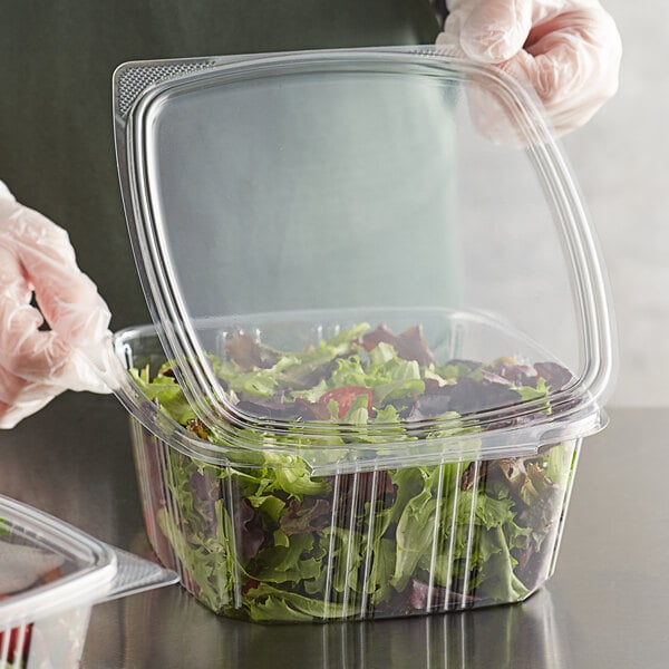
Camera distance of the mixed greens @ (355, 514)? Tell me briefly. Answer: About 61.0cm.
